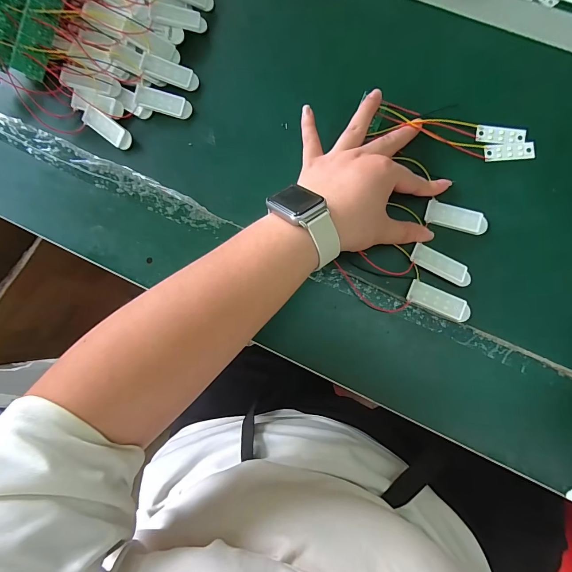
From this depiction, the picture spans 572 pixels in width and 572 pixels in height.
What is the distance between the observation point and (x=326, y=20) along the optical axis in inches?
14.12

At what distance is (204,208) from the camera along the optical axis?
13.40 inches

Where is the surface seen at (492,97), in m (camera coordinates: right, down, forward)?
(0.206, -0.189, 0.333)

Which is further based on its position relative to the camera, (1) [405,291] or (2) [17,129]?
(2) [17,129]

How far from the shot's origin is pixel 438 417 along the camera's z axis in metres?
0.297

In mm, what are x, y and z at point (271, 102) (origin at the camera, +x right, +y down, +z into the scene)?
(-16, -197, 359)

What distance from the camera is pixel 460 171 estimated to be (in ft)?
1.069

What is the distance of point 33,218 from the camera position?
355 millimetres

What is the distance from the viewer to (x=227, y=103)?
1.174 ft

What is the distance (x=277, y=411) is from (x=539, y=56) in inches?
18.76

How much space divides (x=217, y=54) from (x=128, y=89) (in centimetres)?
10.4

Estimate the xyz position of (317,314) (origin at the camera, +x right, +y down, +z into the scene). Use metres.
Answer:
(0.030, 0.028, 0.322)

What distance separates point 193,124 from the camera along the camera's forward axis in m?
0.357

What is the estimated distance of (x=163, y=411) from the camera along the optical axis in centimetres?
23.5

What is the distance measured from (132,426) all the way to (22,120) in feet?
1.213

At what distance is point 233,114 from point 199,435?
374mm

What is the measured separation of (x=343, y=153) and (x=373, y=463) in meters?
0.305

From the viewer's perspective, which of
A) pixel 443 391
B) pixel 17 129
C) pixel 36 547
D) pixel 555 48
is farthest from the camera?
pixel 17 129

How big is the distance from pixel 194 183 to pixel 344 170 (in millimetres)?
159

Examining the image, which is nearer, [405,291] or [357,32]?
[405,291]

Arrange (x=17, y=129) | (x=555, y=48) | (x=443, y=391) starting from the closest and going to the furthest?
(x=443, y=391) → (x=555, y=48) → (x=17, y=129)

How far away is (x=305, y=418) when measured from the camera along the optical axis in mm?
401

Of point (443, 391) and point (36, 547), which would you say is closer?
point (36, 547)
